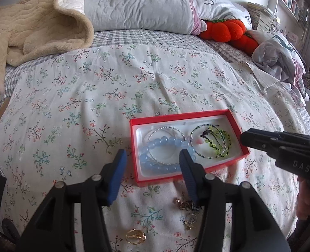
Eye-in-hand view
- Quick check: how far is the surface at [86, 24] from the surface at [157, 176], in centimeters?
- It comes to 49.2 cm.
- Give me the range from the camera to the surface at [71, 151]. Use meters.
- I'd say 0.195 m.
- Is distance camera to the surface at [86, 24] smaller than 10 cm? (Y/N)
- N
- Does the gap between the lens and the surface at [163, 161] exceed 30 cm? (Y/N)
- N
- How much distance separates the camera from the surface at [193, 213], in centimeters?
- Looks like 16.6 cm.
